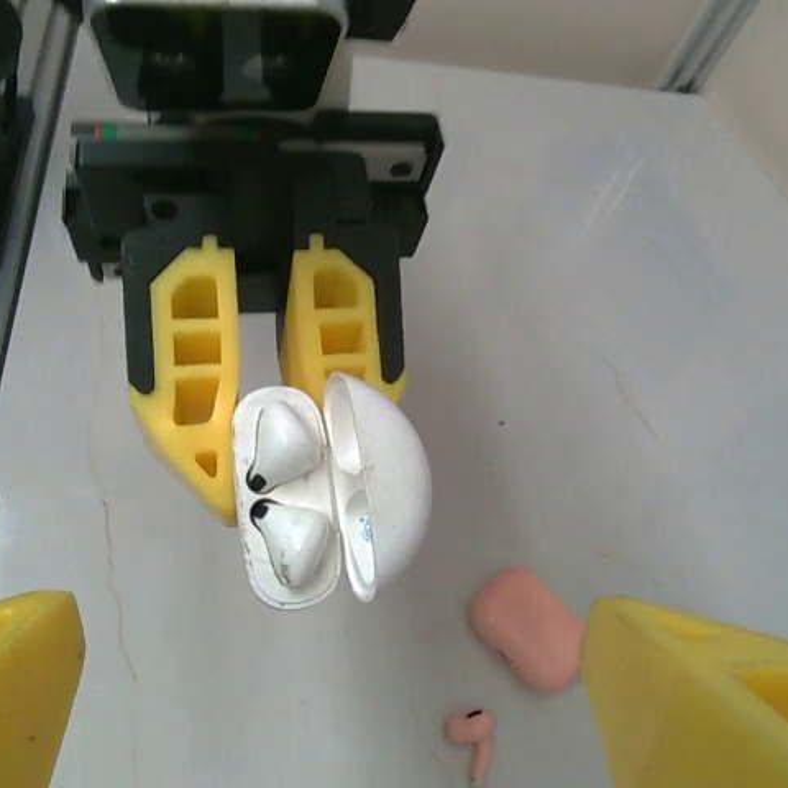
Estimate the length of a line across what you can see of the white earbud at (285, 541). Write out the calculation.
Actual span: about 1.4 cm
Edge pixels: (278, 578), (293, 507)
Span in pixels = sqrt((293 - 278)^2 + (578 - 507)^2) = 73 px
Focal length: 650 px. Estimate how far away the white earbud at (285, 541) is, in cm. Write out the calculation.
Distance = focal length * actual span / span in pixels = 650 * 1.4 / 73 = 12.5 cm
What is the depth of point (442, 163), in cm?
58.0
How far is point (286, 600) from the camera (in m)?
0.133
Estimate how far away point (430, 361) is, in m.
0.440
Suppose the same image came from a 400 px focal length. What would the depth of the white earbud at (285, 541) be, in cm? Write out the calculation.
Distance = focal length * actual span / span in pixels = 400 * 1.4 / 73 = 7.7 cm
